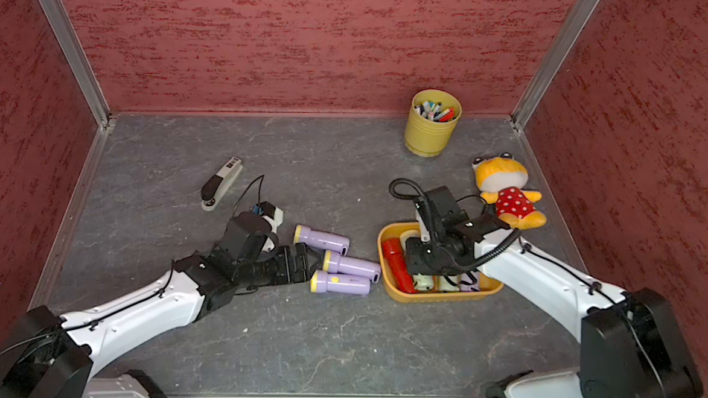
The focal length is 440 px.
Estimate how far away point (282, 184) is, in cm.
108.8
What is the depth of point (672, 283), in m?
0.776
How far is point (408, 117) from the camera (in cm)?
107.7
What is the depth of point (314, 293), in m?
0.902
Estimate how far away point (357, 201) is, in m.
1.056
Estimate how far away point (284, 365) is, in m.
0.821
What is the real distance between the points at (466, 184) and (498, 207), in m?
0.109
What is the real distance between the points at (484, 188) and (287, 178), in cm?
47.6
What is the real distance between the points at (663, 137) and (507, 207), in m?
0.307
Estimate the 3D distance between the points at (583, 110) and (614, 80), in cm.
11.0
